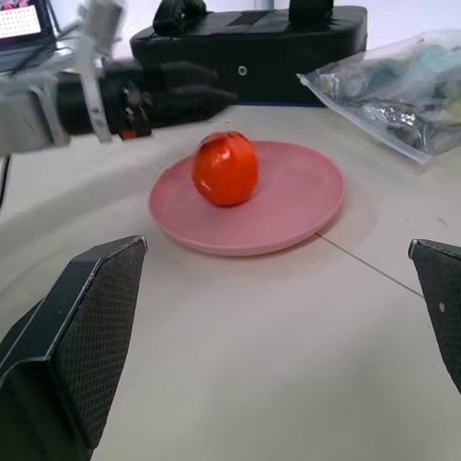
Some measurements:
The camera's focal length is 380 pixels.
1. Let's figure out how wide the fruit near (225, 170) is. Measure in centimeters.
6.7 cm
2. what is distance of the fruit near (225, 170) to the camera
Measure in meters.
0.368 m
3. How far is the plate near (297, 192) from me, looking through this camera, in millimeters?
407 mm
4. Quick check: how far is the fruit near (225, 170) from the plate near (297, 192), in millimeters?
89 mm
